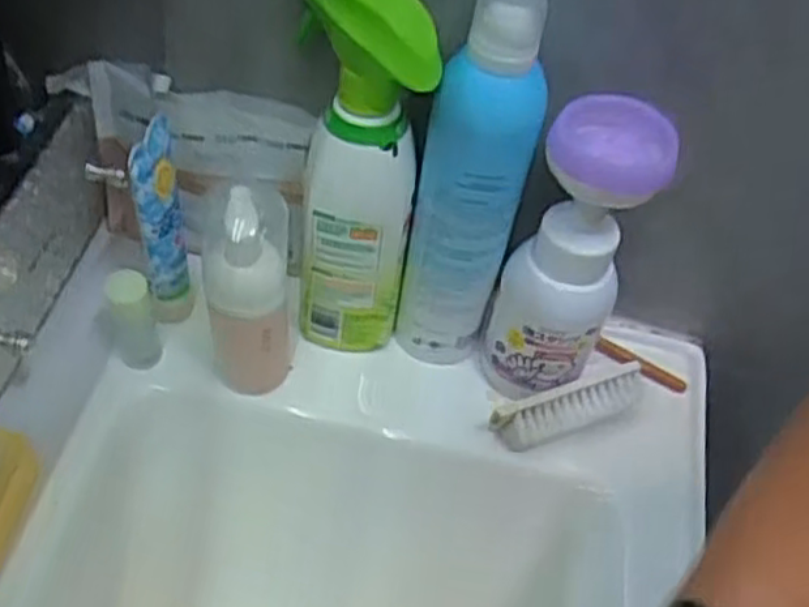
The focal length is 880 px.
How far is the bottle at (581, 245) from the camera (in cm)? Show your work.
Edge pixels: (635, 99), (501, 394)
True size: about 18.9 cm
Apparent size = sqrt((635 - 501)^2 + (394 - 99)^2) = 324 px
Depth = focal length * true size / apparent size = 880 * 18.9 / 324 = 51.3 cm
